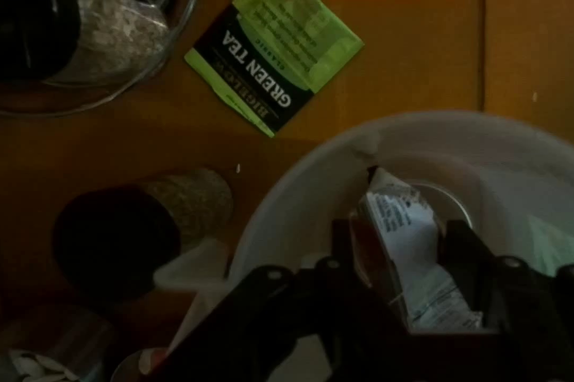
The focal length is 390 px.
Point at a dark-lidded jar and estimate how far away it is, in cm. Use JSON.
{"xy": [117, 241], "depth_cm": 14.6}
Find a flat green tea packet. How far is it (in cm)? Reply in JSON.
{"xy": [273, 64], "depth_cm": 21.5}
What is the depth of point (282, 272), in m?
0.12
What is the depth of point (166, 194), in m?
0.16
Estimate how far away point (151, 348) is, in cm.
25.4
